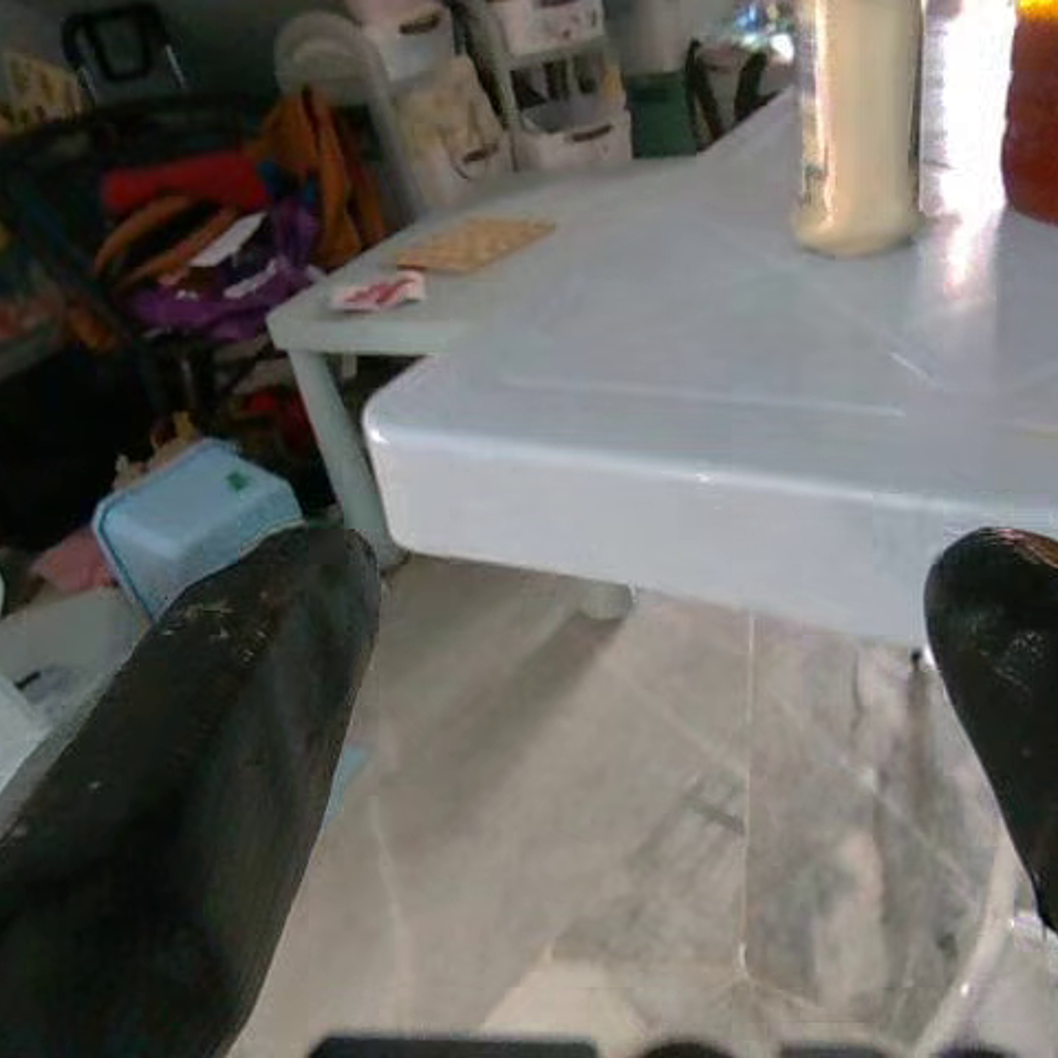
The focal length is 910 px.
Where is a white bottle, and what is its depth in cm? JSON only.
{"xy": [858, 45], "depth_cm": 27.6}
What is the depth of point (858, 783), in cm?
101.2
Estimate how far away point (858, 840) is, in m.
0.958
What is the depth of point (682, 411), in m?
0.248
